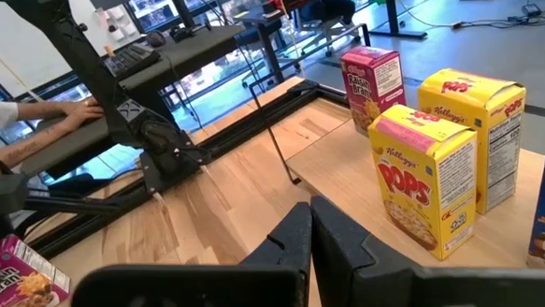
Q: Which is more close to camera, pixel <403, 7> or pixel <543, 93>?
A: pixel <543, 93>
Q: Distance of pixel <353, 54> from camera < 55cm?
A: yes
Q: Can you tell how far pixel <217, 136> is from the camera (centimeters)?
A: 71.9
Q: What is the direct line distance between pixel <17, 246> and pixel <543, 93> (centimeters)?
A: 259.1
Q: Let me know the depth of pixel <330, 263>. In centimeters, please.
A: 7.4
